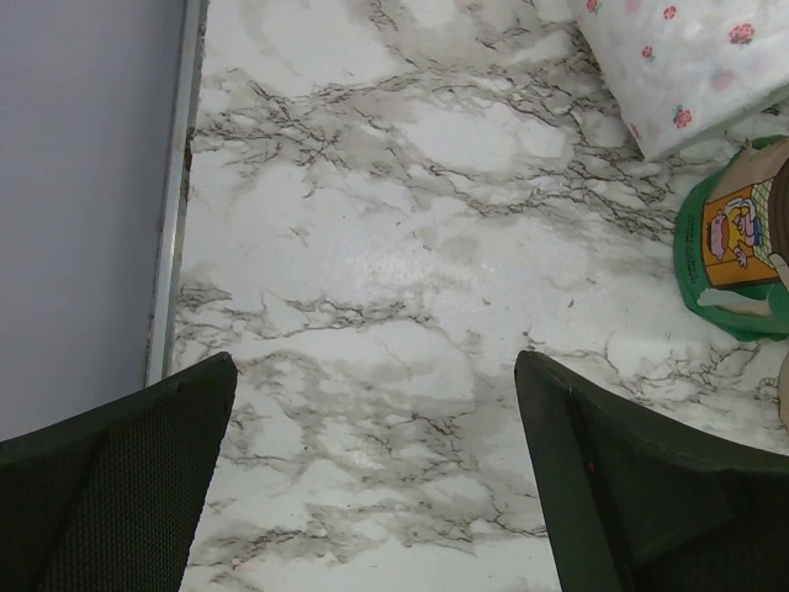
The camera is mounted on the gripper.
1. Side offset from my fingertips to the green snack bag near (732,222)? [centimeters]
17.8 to the right
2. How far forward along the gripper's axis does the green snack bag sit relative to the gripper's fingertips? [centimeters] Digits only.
10.5
